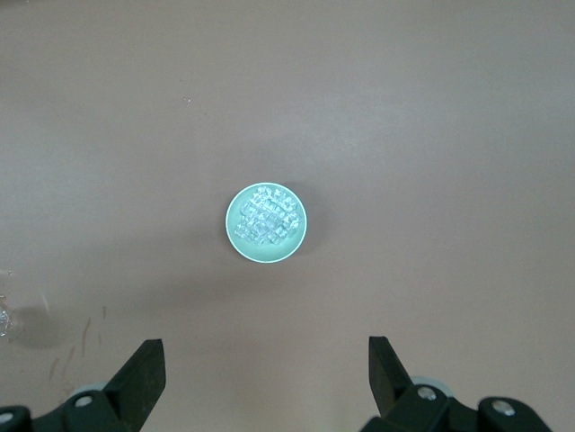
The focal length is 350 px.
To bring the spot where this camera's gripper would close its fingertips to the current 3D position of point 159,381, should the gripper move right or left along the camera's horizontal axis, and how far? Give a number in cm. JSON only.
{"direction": "left", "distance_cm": 4.3}

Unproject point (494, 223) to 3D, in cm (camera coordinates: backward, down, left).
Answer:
(-62.8, 1.1, -37.3)

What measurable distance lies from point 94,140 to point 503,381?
884 mm

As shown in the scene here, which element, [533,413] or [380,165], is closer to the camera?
[533,413]

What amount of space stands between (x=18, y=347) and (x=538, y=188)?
3.318 feet

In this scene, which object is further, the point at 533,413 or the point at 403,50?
the point at 403,50

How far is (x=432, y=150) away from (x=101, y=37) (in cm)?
60.3

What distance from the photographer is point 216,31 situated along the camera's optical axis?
0.585 m

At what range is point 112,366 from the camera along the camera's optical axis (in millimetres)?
662

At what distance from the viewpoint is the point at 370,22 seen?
1.915 feet

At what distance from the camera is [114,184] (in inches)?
24.33

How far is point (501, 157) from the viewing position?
2.013ft

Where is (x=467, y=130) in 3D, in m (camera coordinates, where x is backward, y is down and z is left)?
(-0.607, -0.153, -0.313)

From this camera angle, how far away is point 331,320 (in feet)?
2.132

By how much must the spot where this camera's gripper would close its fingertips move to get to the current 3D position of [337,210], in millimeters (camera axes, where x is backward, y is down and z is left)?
(-461, -73, -96)

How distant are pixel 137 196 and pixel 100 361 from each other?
1.077 feet

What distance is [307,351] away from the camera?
0.657 m

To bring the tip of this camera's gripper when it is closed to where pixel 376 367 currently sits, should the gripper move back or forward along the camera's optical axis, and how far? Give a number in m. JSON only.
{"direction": "back", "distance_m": 0.032}

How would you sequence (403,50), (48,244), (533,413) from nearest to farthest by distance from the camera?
(533,413), (403,50), (48,244)

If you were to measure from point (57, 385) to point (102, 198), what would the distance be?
1.244 ft

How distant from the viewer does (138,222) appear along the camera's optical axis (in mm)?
627

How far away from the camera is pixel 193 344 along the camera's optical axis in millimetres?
654

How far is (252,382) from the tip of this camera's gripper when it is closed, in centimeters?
56.6

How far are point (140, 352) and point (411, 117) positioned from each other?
0.588 metres

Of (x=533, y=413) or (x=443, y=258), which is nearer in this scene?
(x=533, y=413)

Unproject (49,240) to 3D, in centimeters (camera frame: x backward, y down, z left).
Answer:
(-63.1, 4.3, 43.9)

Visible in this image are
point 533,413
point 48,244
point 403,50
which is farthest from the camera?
point 48,244
